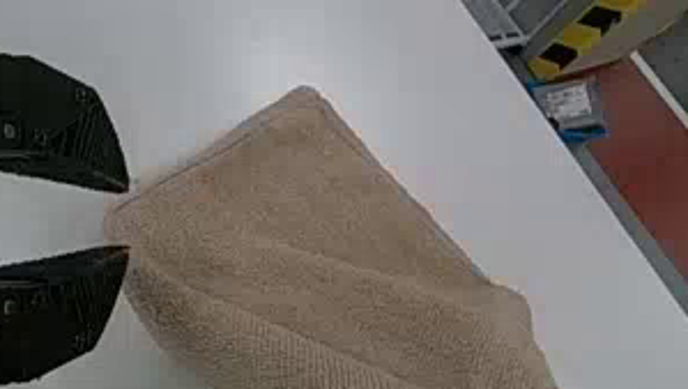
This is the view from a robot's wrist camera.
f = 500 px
point <199, 279> vs point <270, 139> farther	Point <270, 139>.
camera distance difference point <74, 1> vs point <65, 203>	64 millimeters.
depth to point <675, 37>	3140 millimeters.
closer one (point <659, 351>, point <176, 226>)	Point <176, 226>.
